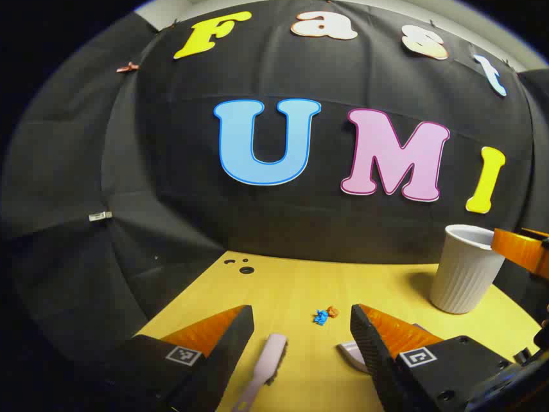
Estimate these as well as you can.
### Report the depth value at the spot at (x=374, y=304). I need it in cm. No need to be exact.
47 centimeters

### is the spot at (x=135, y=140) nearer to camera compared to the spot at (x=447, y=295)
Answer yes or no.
no

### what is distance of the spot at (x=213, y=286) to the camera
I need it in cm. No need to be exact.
59 centimeters

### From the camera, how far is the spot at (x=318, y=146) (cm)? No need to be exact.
56 centimeters

